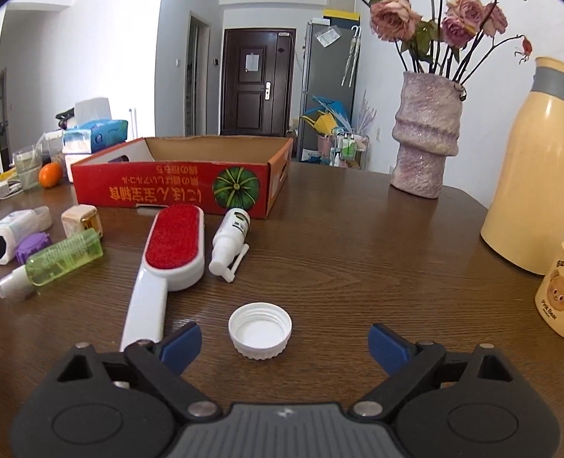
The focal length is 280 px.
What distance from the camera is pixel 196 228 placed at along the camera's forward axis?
0.263m

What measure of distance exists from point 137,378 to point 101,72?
340.7 cm

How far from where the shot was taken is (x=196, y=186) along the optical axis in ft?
1.115

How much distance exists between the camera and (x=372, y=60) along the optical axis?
1.964 metres

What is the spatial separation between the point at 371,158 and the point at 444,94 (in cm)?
156.4

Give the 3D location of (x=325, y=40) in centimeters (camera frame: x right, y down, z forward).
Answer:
(44.2, -201.6, 247.8)

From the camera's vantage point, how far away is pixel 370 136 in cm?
196.8

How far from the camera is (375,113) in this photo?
1.868 metres

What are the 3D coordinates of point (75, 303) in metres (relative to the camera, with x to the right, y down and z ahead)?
(-0.182, 0.060, 0.192)

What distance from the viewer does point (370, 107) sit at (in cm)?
200.9

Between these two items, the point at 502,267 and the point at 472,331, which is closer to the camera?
the point at 472,331

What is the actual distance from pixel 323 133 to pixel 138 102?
190.7cm

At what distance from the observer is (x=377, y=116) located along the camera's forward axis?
180.7 centimetres

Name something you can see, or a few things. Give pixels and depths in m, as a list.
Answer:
- white bottle cap (260,330): 0.173 m

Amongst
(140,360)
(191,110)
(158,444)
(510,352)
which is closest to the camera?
(158,444)

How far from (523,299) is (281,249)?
11.43 inches

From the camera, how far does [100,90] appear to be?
234.1 cm

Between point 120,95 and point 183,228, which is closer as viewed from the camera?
point 183,228
